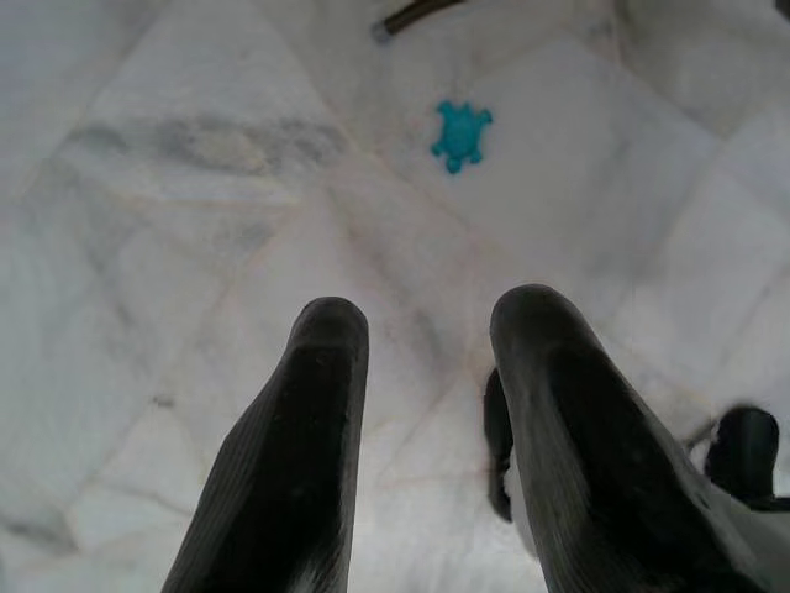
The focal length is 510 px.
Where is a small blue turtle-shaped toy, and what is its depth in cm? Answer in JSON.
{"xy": [461, 134], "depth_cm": 64.5}
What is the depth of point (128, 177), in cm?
69.8
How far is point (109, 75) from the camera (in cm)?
71.8
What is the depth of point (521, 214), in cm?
65.5
